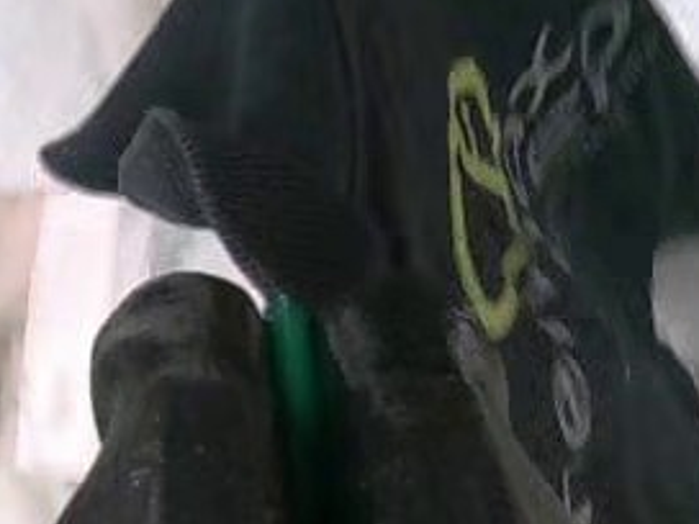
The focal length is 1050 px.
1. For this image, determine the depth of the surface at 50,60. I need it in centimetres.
The range from the camera to the surface at 50,60 is 105.6 centimetres.
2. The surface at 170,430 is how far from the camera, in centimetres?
In this image, the depth of the surface at 170,430 is roughly 6.5 centimetres.
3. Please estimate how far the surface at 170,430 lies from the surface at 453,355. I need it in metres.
The Euclidean distance from the surface at 170,430 to the surface at 453,355 measures 0.024 metres.
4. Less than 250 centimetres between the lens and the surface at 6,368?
yes
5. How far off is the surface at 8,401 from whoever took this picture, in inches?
In camera coordinates, the surface at 8,401 has a depth of 43.3 inches.
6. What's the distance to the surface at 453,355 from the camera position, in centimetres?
Relative to the camera, the surface at 453,355 sits at a depth of 7.9 centimetres.
